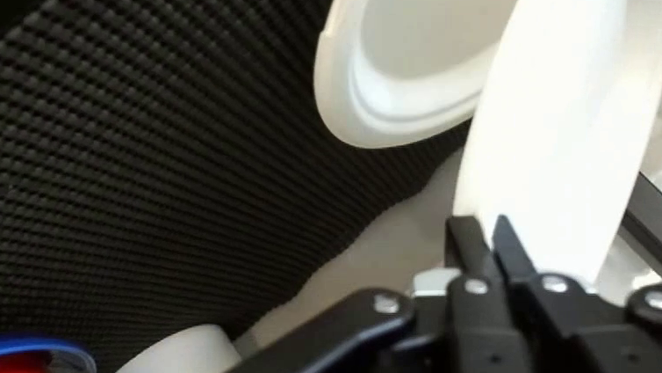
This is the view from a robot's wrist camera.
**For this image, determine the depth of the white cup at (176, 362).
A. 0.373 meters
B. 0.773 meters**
A. 0.373 meters

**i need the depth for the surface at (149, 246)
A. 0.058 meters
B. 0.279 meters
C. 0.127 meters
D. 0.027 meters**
B. 0.279 meters

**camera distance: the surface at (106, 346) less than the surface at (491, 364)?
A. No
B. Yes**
A. No

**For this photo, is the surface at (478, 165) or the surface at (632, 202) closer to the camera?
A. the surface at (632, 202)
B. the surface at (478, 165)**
B. the surface at (478, 165)

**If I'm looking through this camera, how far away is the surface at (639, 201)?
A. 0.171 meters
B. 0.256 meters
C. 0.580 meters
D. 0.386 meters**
D. 0.386 meters

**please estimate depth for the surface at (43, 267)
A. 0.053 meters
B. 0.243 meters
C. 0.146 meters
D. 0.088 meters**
B. 0.243 meters

